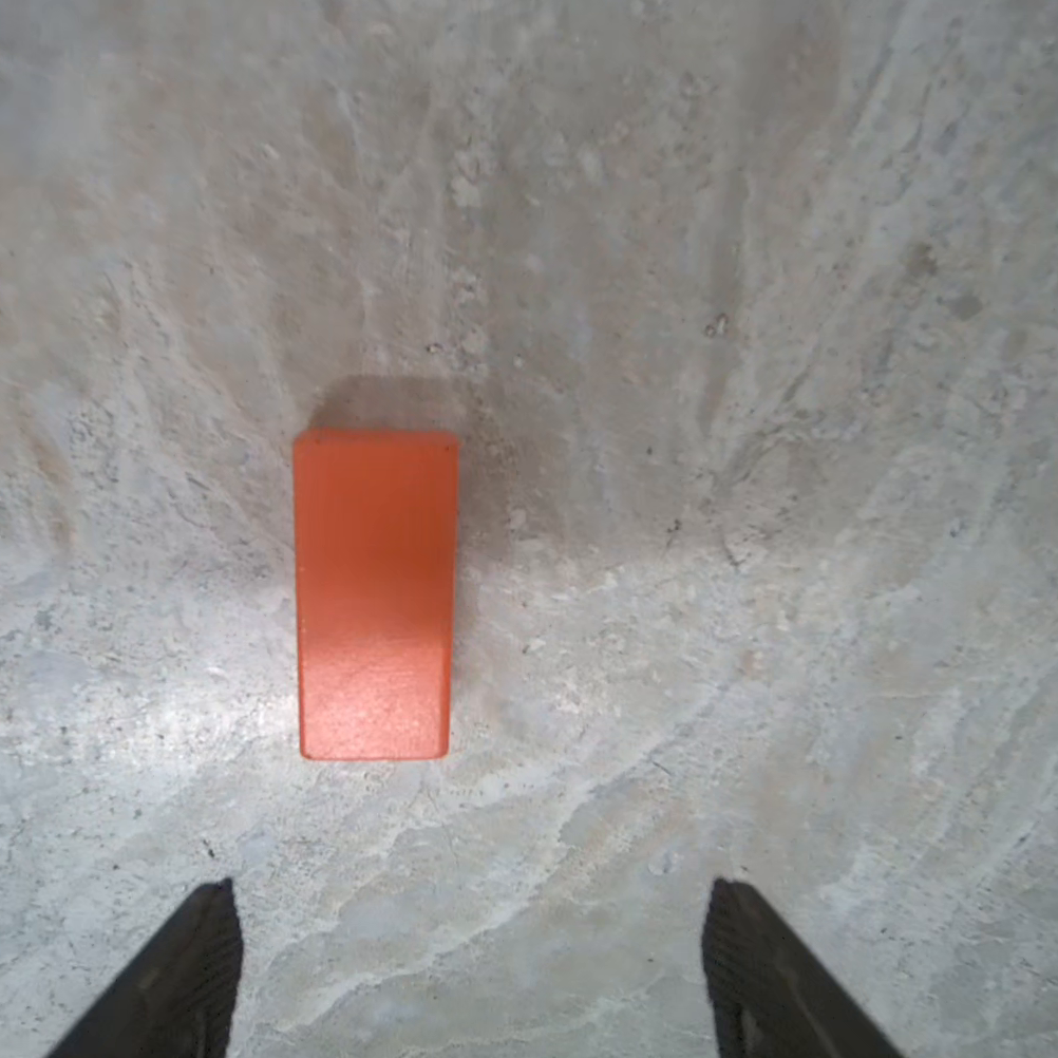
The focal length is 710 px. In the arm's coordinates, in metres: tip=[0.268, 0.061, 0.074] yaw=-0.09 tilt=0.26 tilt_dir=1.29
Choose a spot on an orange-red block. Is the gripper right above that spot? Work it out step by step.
Orange-red block: pixel (373, 482)
Going straight down, the gripper lands at: (446, 736)
Error right in the image ≈ -0.013 m
Error up in the image ≈ 0.048 m
Image right, in the arm's axes = (cos(yaw), sin(yaw)) = (cos(-0.09), sin(-0.09)) = (0.996, -0.090)
Image up, in the arm's axes = (-sin(yaw), cos(yaw)) = (0.090, 0.996)
Move = error right × image right + error up × image up = -0.013 × (0.996, -0.090) + 0.048 × (0.090, 0.996) = (-0.009, 0.049) m
New position = tip + move = (0.268, 0.061) + (-0.009, 0.049) = (0.259, 0.110) m
Distance to move = √((-0.009)² + 0.049²) = 0.050 m
Lined up (within 0.02 m)? 0.050 ≥ 0.02, so no
